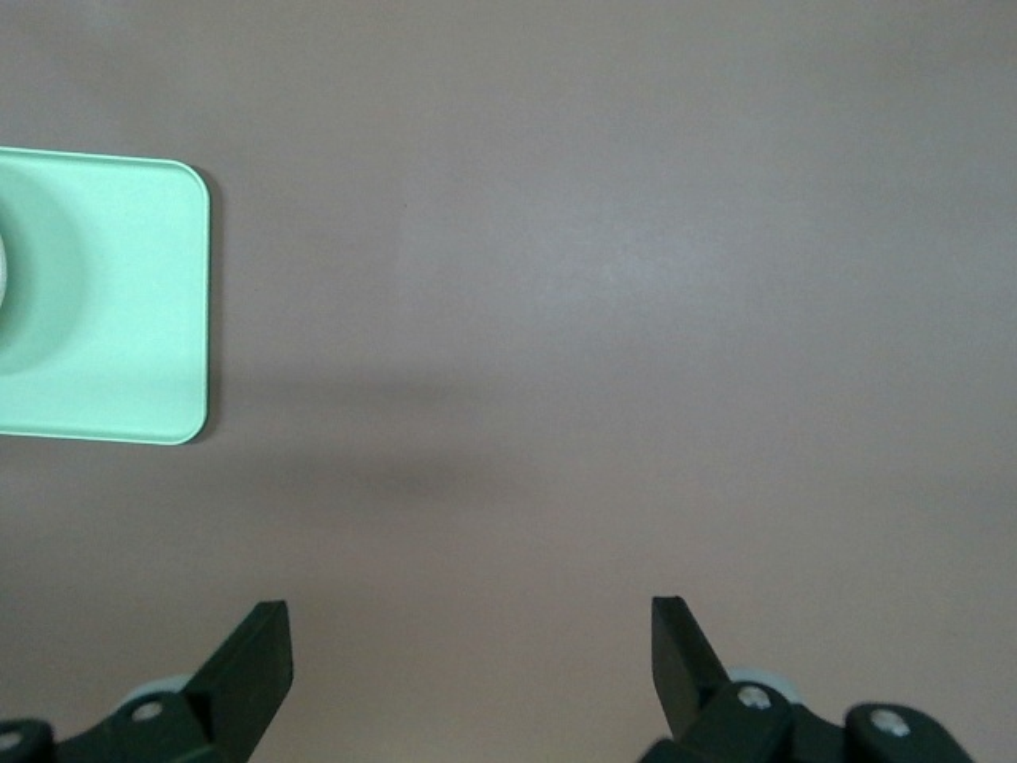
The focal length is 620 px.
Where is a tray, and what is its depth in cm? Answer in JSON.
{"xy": [104, 309], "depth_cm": 57.8}
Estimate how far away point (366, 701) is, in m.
0.63
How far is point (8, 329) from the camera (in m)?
0.58
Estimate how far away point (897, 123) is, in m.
0.57
